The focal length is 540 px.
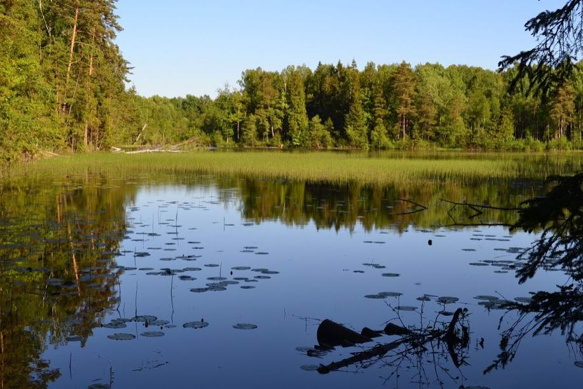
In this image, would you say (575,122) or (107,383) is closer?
(107,383)

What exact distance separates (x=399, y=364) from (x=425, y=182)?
69.0ft

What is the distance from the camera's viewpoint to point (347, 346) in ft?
19.6

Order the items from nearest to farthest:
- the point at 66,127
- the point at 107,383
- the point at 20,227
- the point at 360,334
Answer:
the point at 107,383 → the point at 360,334 → the point at 20,227 → the point at 66,127

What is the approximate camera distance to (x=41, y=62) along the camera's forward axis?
3678 centimetres

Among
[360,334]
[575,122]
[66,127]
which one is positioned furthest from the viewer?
[575,122]

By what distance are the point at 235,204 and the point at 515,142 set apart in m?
68.1

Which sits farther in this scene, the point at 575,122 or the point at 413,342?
the point at 575,122

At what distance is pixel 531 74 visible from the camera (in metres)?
5.80

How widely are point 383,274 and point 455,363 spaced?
357 centimetres

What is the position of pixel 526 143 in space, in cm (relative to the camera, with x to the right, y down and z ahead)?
(3304, -714, 7606)

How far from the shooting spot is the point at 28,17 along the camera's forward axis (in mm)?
35250

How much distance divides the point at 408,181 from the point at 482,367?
70.4 feet

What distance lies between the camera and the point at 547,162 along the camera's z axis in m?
42.4

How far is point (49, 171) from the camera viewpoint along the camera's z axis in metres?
28.5

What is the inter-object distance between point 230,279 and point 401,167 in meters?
25.8

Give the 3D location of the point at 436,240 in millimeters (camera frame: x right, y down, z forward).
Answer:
(3375, 1081, 12609)

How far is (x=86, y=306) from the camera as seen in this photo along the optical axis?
702 cm

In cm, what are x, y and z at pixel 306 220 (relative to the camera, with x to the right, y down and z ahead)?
(43, 74, 1538)

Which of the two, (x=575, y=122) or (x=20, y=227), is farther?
(x=575, y=122)

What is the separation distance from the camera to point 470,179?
27516mm

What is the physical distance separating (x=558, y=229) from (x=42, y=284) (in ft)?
22.3

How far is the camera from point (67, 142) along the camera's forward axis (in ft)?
150
